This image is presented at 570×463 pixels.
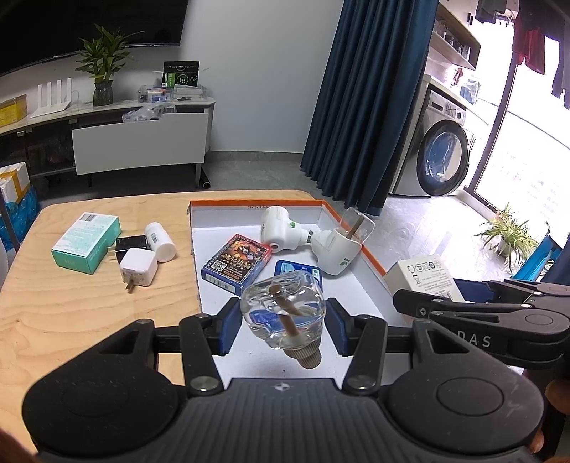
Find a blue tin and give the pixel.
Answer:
(292, 266)

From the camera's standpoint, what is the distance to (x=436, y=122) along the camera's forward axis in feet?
4.76

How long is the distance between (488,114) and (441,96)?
1.08 metres

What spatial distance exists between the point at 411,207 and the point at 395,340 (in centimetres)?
184.0

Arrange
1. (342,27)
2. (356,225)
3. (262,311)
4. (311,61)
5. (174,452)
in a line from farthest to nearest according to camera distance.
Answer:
(311,61) > (342,27) > (356,225) > (262,311) > (174,452)

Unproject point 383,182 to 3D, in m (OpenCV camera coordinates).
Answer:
(0.493, -0.299, 1.235)

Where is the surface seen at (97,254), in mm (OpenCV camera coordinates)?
(-249, 15, 291)

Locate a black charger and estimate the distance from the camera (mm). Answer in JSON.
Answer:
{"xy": [130, 244], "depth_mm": 313}

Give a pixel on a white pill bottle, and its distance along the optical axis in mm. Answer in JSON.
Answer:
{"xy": [160, 242], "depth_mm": 315}

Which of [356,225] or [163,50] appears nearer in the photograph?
[356,225]

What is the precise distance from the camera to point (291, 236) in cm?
37.0

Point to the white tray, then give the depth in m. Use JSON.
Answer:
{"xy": [221, 217], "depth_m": 0.402}

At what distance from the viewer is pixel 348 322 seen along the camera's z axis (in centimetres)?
11.1

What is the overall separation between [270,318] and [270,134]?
167.6cm

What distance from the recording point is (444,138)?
4.489ft

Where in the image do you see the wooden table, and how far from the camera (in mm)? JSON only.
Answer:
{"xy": [71, 313], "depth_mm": 228}

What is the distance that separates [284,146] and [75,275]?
1641mm

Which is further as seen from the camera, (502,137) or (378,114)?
(502,137)

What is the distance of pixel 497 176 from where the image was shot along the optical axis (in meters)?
1.91

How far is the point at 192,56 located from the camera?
1125 mm

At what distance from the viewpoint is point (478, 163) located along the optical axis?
2.04 m

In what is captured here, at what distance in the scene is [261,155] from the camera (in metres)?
1.71

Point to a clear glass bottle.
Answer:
[283, 310]
